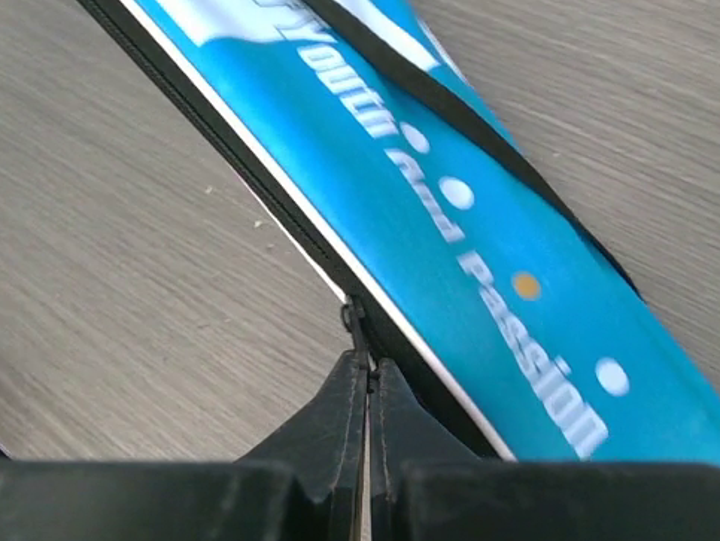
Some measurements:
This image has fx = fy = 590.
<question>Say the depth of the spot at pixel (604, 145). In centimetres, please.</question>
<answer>Roughly 25.3 cm.</answer>
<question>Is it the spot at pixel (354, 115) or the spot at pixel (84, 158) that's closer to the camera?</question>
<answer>The spot at pixel (354, 115), it seems.</answer>
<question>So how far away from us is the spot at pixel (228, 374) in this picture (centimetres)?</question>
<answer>Looks like 28.0 cm.</answer>
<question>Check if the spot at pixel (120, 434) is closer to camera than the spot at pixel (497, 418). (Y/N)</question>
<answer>N.</answer>
